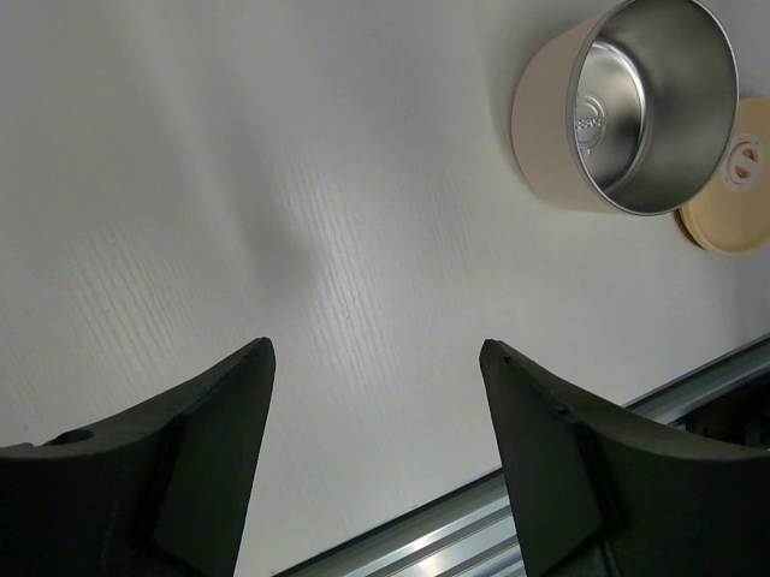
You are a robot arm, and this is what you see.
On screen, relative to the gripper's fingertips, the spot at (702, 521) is lower.
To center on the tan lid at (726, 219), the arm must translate right.
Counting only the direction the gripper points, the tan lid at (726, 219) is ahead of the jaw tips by 19.0 cm.
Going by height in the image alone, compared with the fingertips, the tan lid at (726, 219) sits higher.
